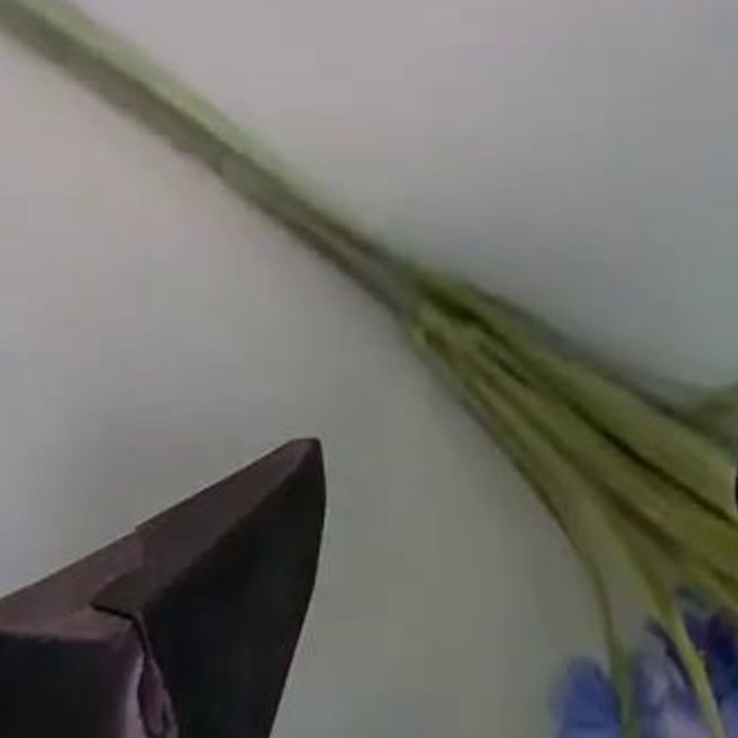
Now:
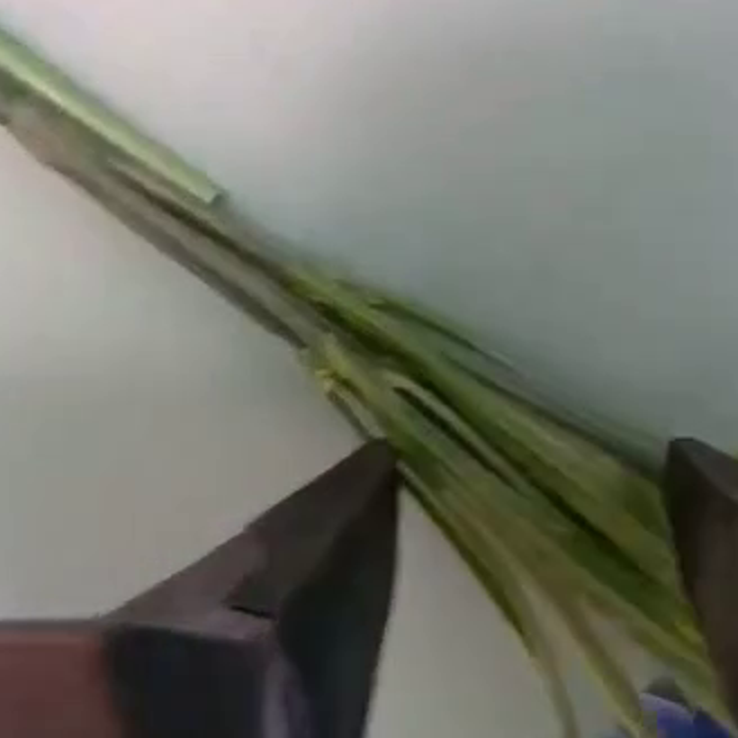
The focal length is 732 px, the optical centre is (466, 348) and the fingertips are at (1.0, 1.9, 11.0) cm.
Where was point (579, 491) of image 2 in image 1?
[612, 417]
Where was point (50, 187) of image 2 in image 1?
[238, 210]
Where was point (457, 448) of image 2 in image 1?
[515, 381]
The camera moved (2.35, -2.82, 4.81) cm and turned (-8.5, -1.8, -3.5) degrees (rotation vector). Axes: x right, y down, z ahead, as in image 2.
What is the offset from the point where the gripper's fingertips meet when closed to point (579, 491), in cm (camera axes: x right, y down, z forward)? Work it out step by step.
Match in image 1: (612, 417)
Lens distortion: small
Without the rotation = (612, 417) rotated by (8.5, 1.8, 3.5) degrees = (634, 318)
Parallax in y = 318 - 491 = -173 px
Pixels from centre = 318 - 348 = -30 px
Depth = (focal length · move down - pixels from centre · move ahead) / parallax = (732 · (-2.82) - (-30) · 4.81) / (-173) = (-2064.24 - (-144.3)) / (-173) = -1919.94 / (-173) = 11.1 cm
Right of the camera = (x - centre x) · depth / focal length = (579 - 466) · 11.1 / 732 = 1.7 cm
Down from the camera = (y - centre y) · depth / focal length = (491 - 348) · 11.1 / 732 = 2.2 cm
Offset = (right, down, depth) - fingertips = (1.7, 2.2, 11.1) - (1.0, 1.9, 11.0) = (0.7, 0.3, 0.1) cm
Between the fingers? yes
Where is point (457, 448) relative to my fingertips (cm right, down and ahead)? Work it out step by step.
Match in image 1: (515, 381)
Lens distortion: small
Without the rotation = (515, 381) rotated by (8.5, 1.8, 3.5) degrees = (540, 276)
Parallax in y = 276 - 448 = -172 px
Pixels from centre = 276 - 348 = -72 px
Depth = (focal length · move down - pixels from centre · move ahead) / parallax = (732 · (-2.82) - (-72) · 4.81) / (-172) = (-2064.24 - (-346.32)) / (-172) = -1717.92 / (-172) = 10.0 cm
Right of the camera = (x - centre x) · depth / focal length = (457 - 466) · 10.0 / 732 = -0.1 cm
Down from the camera = (y - centre y) · depth / focal length = (448 - 348) · 10.0 / 732 = 1.4 cm
Offset = (right, down, depth) - fingertips = (-0.1, 1.4, 10.0) - (1.0, 1.9, 11.0) = (-1.1, -0.5, -1.0) cm
Between the fingers? yes
